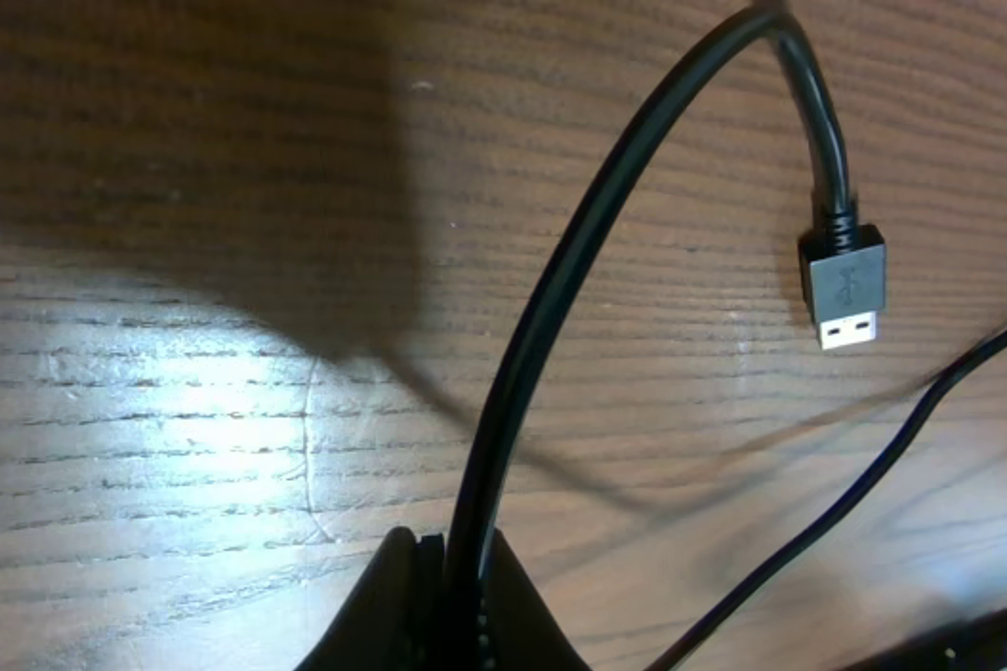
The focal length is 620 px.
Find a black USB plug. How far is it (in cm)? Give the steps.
Position in the image: (843, 250)
Endpoints: (804, 282), (883, 273)
Apparent size = sqrt((883 - 804)^2 + (282 - 273)^2) = 80 px
Physical size ≈ 1.8 cm
Distance from the camera = focal length * physical size / apparent size = 620 * 1.8 / 80 = 13.9 cm
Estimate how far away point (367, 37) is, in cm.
7.9
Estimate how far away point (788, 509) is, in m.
0.211
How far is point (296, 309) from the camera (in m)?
0.097
